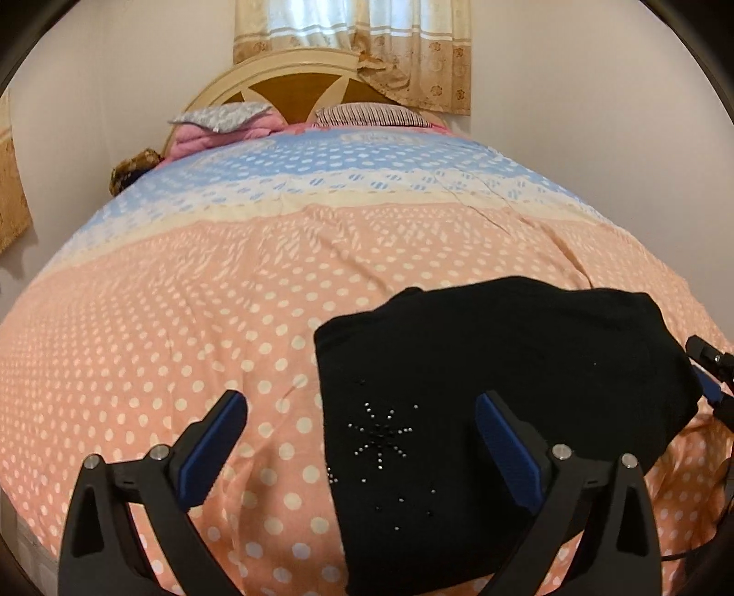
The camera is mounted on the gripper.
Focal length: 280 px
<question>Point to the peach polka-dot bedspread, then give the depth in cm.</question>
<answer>[184, 321], 22.7 centimeters</answer>
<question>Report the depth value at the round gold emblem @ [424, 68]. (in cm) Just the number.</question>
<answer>Not in this picture.</answer>
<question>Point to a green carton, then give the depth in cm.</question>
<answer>No green carton visible.</answer>
